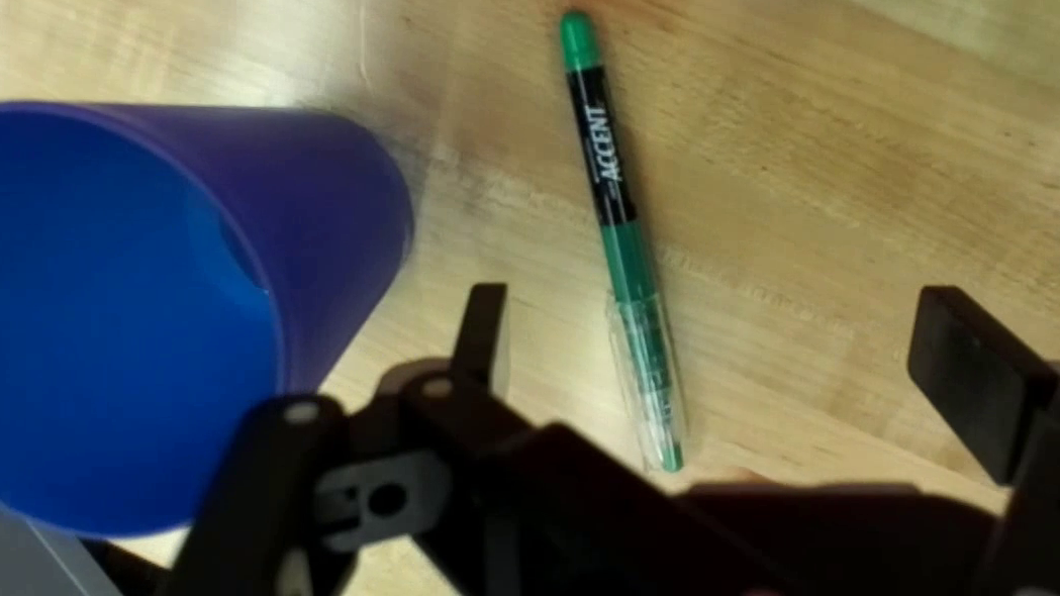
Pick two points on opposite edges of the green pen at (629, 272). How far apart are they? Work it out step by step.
Real span ≈ 13.0 cm
Edge pixels: (583, 11), (664, 469)
Span in pixels = √((664 - 583)² + (469 - 11)²) = 465 px
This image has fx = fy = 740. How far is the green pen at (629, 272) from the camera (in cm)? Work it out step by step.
Distance from the camera = focal length · real span / span in pixels = 740 · 13.0 / 465 = 20.7 cm
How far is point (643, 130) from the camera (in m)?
0.203
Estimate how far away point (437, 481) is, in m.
0.112
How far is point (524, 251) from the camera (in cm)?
21.6
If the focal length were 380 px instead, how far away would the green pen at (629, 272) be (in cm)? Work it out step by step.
Distance from the camera = focal length · real span / span in pixels = 380 · 13.0 / 465 = 10.6 cm
